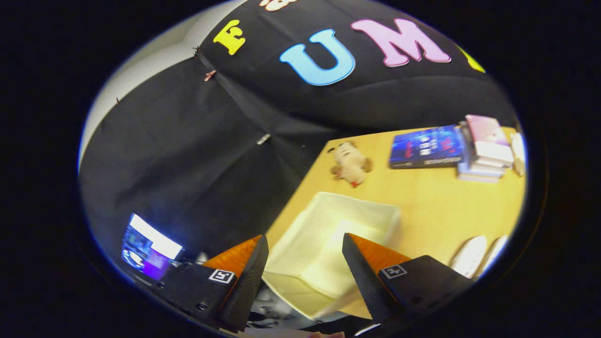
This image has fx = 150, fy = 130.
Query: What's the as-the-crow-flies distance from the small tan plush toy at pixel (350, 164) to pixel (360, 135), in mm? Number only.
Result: 330
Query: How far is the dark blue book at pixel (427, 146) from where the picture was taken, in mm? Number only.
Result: 377
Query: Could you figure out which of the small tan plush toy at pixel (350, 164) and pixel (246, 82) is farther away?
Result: pixel (246, 82)
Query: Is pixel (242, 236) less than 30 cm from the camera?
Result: No
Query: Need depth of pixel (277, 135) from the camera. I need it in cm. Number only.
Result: 102.3
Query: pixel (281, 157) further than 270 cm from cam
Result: No
